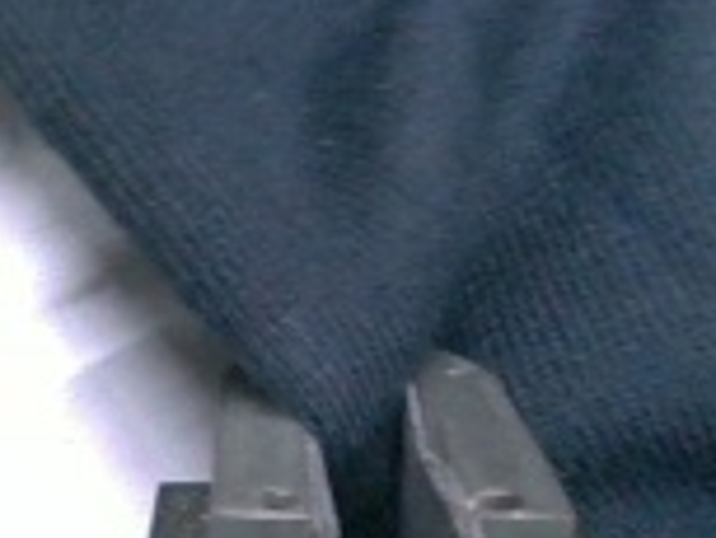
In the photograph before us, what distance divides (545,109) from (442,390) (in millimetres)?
47

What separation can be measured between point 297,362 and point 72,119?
3.6 cm

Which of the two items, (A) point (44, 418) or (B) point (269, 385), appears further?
(A) point (44, 418)

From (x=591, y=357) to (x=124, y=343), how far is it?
5.2 cm

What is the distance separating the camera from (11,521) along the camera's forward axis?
0.116 m

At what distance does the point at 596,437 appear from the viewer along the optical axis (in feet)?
0.331

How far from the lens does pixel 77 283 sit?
0.119 m

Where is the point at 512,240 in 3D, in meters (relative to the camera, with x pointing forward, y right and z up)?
(0.114, 0.016, 0.003)

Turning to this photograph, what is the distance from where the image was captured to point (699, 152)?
0.123 m

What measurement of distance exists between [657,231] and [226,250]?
0.048m

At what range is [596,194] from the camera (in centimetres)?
11.9

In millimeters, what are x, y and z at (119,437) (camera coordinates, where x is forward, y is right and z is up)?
(113, -27, -19)

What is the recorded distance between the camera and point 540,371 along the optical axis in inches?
4.10

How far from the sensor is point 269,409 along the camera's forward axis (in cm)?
9.1

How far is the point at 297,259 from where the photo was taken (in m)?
0.100

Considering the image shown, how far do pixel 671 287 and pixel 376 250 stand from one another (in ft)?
0.104

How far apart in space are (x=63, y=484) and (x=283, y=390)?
0.041 metres

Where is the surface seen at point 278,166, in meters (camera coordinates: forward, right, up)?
(0.109, -0.009, 0.011)

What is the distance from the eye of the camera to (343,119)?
120mm
